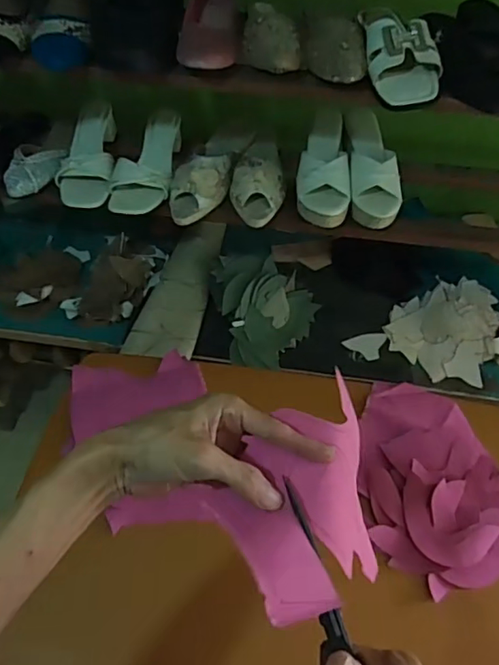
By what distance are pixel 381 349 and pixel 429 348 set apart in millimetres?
88

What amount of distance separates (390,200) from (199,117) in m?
0.453

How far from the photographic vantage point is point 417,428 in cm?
80.4

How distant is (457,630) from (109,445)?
0.570 meters

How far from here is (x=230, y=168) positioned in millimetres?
891

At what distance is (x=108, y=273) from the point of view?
104.2 centimetres

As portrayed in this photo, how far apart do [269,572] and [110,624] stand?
1.517ft

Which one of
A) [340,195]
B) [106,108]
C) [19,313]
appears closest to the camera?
[340,195]

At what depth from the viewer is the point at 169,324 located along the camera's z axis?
3.241 feet

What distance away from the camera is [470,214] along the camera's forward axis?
3.981ft

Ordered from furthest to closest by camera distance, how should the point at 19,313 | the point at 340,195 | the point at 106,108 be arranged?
1. the point at 19,313
2. the point at 106,108
3. the point at 340,195

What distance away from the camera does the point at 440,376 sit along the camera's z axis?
3.239ft

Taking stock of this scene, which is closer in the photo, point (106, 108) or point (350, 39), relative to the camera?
point (350, 39)

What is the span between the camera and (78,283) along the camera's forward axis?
1.117 m

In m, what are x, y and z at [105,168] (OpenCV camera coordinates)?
(-0.235, -0.269, 0.884)

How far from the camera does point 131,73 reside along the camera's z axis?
2.178 ft

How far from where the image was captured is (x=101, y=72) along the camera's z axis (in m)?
0.684

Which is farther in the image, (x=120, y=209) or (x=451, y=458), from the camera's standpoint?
(x=120, y=209)

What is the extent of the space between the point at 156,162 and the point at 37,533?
2.244 ft

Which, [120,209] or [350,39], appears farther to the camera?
[120,209]

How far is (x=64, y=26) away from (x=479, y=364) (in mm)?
833

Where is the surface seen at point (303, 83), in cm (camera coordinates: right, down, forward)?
(7.0, -32.4, 70.1)

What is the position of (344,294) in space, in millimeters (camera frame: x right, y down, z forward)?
(181, -74, 1041)
